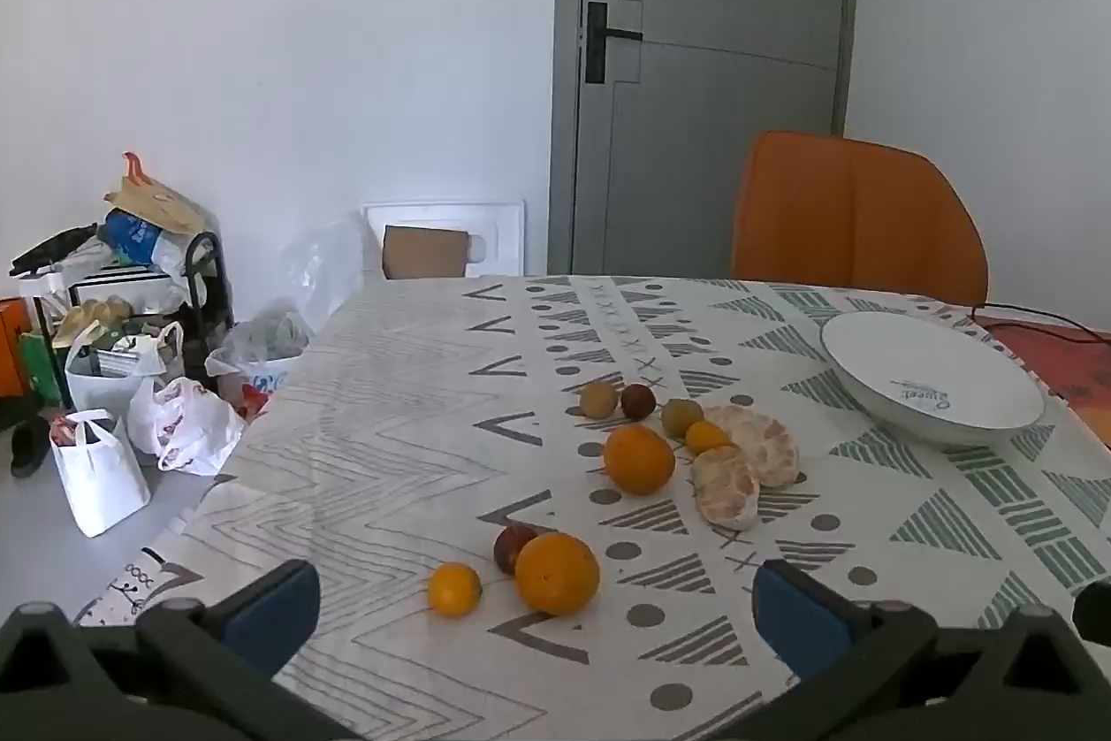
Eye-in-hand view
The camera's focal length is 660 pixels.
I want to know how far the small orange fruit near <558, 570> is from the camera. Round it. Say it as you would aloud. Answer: Twelve inches.
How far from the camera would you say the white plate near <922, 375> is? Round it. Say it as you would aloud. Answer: Twenty-one inches.
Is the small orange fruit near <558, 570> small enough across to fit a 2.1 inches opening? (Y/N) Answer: Y.
